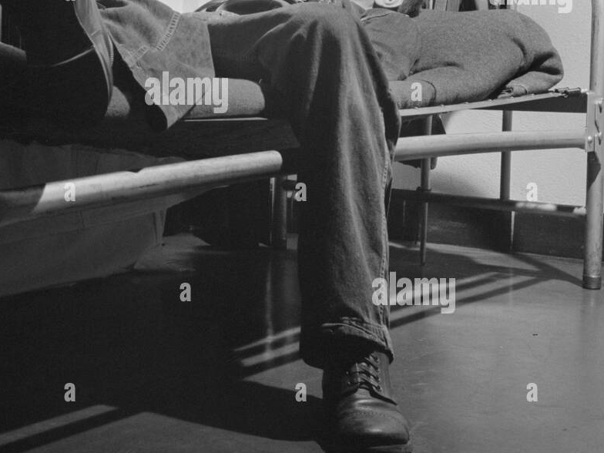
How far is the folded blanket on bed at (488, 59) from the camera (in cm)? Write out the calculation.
Endpoints: (390, 81), (563, 69)
Actual span ≈ 32.6 cm
Span in the image = √((563 - 390)² + (81 - 69)²) = 173 px
Focal length ≈ 1030 px
Depth = focal length · actual span / span in the image = 1030 · 32.6 / 173 = 194.1 cm
